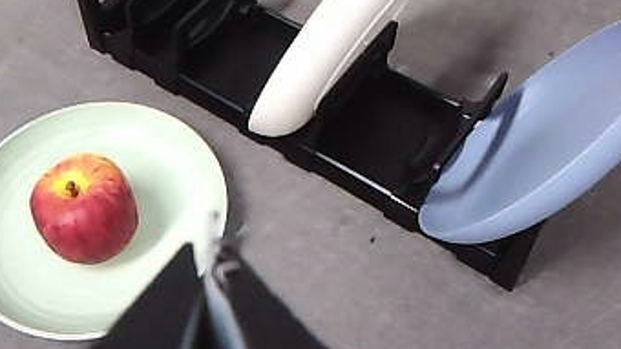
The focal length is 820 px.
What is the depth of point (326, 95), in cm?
58.2
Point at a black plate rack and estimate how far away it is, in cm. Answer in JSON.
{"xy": [194, 26], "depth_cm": 65.8}
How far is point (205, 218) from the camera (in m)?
0.599
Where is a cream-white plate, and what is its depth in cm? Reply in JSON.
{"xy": [349, 19], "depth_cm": 49.6}
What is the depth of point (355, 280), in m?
0.573
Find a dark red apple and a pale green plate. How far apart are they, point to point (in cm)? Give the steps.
Dark red apple: at (86, 207), depth ≈ 54.4 cm
Pale green plate: at (2, 220), depth ≈ 61.2 cm
Difference across the image ≈ 7.5 cm
Depth difference = 61.2 - 54.4 = 6.8 cm
Distance = √(difference across the image² + depth difference²) = √(7.5² + 6.8²) = 10.1 cm
